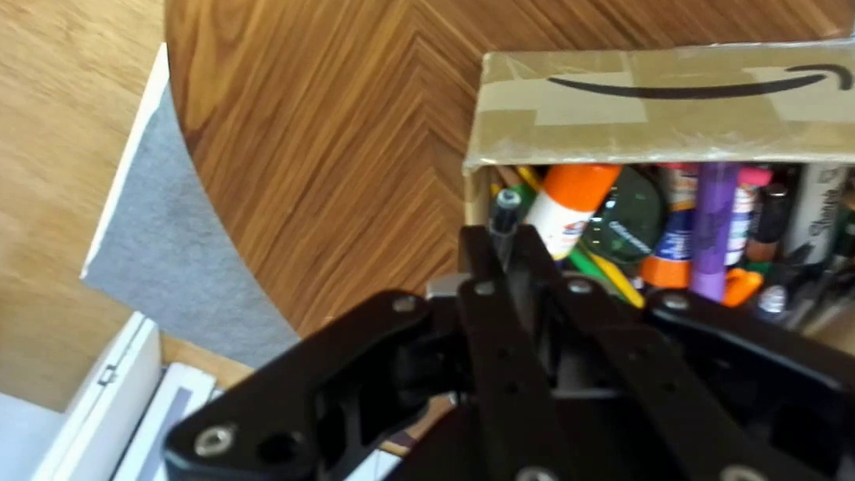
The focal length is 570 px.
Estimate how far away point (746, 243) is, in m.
0.303
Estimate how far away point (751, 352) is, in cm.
10.4
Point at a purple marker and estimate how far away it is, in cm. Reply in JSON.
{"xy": [717, 172], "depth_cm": 26.0}
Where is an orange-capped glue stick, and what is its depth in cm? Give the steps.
Pixel: (577, 182)
Endpoints: (542, 184), (592, 215)
Size in the image = √((592 - 542)² + (215 - 184)²) = 59 px
Real size ≈ 2.6 cm
Distance from the camera = focal length · real size / size in the image = 570 · 2.6 / 59 = 25.1 cm
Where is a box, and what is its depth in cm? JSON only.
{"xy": [731, 102], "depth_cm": 24.4}
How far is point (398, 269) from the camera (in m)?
0.441
